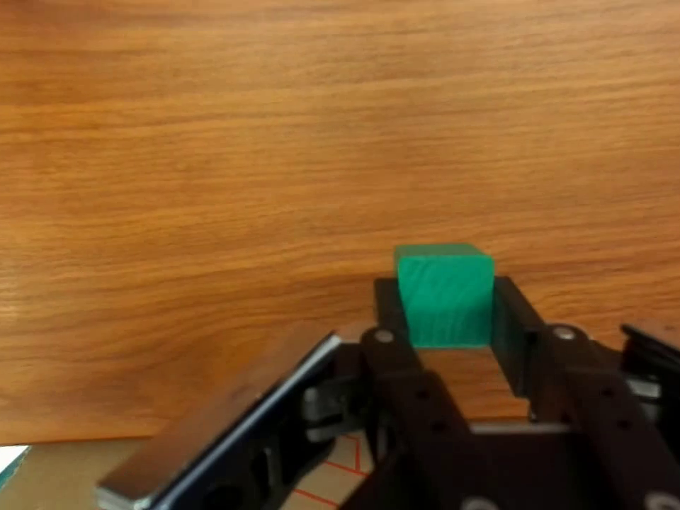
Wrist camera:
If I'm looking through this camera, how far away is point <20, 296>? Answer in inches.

10.7 inches.

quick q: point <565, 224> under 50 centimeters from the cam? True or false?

true

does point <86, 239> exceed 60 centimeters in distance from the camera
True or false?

false

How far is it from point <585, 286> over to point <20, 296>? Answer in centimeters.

About 28.2 centimeters.

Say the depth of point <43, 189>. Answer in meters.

Around 0.259 meters.

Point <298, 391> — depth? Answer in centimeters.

It's 10.8 centimeters away.

